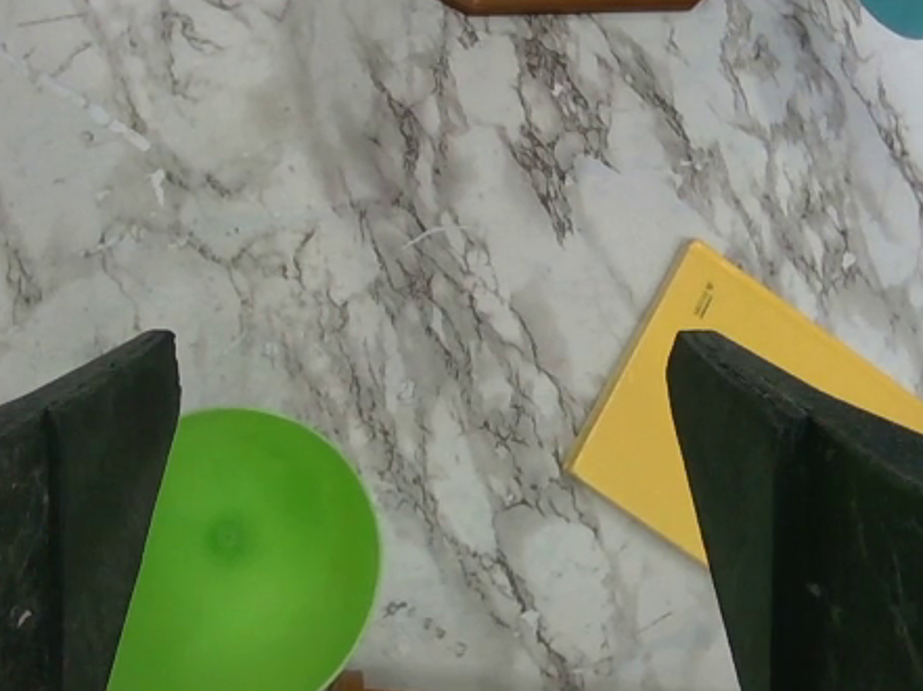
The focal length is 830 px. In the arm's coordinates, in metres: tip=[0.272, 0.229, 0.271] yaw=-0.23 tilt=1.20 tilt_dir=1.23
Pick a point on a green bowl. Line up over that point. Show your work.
Green bowl: pixel (252, 606)
Where the gripper would land: (293, 442)
Error right in the image ≈ -0.018 m
Error up in the image ≈ -0.062 m
Image right, in the arm's axes = (cos(yaw), sin(yaw)) = (cos(-0.23), sin(-0.23)) = (0.974, -0.228)
Image up, in the arm's axes = (-sin(yaw), cos(yaw)) = (0.228, 0.974)
Move = error right × image right + error up × image up = -0.018 × (0.974, -0.228) + (-0.062) × (0.228, 0.974) = (-0.032, -0.056) m
New position = tip + move = (0.272, 0.229) + (-0.032, -0.056) = (0.240, 0.173) m
Distance to move = √((-0.032)² + (-0.056)²) = 0.064 m
Lined up before the move (within 0.02 m)? 0.064 ≥ 0.02, so no
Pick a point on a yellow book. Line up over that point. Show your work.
Yellow book: pixel (628, 459)
Where the gripper would land: (293, 442)
Error right in the image ≈ 0.164 m
Error up in the image ≈ -0.009 m
Image right, in the arm's axes = (cos(yaw), sin(yaw)) = (cos(-0.23), sin(-0.23)) = (0.974, -0.228)
Image up, in the arm's axes = (-sin(yaw), cos(yaw)) = (0.228, 0.974)
Move = error right × image right + error up × image up = 0.164 × (0.974, -0.228) + (-0.009) × (0.228, 0.974) = (0.158, -0.046) m
New position = tip + move = (0.272, 0.229) + (0.158, -0.046) = (0.430, 0.183) m
Distance to move = √(0.158² + (-0.046)²) = 0.165 m
Lined up before the move (within 0.02 m)? 0.165 ≥ 0.02, so no
